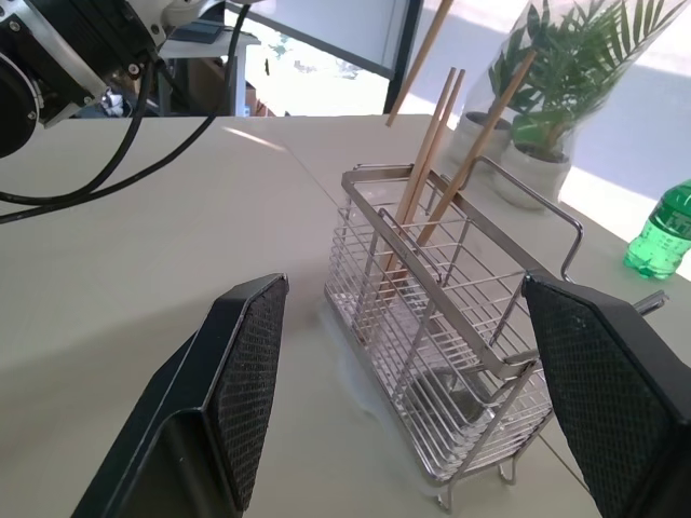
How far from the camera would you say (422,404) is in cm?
29.6

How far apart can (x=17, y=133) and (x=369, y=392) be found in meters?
0.289

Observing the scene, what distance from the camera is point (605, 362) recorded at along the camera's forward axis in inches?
2.72

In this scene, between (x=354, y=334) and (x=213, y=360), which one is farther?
(x=354, y=334)

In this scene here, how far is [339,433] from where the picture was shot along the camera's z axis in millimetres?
313

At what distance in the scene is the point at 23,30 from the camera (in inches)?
8.62

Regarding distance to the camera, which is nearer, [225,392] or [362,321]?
[225,392]

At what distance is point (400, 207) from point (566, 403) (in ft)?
0.939

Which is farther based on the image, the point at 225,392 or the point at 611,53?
the point at 611,53

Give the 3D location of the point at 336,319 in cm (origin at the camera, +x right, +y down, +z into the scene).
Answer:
(-0.4, 5.7, 40.0)

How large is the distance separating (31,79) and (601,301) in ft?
0.933

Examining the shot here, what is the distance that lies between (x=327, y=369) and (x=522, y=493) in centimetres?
16.7

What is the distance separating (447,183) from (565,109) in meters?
0.408

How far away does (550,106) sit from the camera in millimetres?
612

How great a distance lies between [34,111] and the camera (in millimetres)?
228

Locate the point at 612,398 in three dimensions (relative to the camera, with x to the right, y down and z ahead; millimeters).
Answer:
(43, 22, 67)

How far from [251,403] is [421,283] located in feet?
0.636

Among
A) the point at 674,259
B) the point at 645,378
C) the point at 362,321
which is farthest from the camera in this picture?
the point at 674,259

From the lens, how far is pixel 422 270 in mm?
254

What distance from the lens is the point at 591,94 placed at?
2.022ft

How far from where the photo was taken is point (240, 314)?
74 mm

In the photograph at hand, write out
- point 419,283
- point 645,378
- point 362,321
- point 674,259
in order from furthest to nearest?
point 674,259
point 362,321
point 419,283
point 645,378

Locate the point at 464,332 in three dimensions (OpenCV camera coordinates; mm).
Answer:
(64, 38, 218)
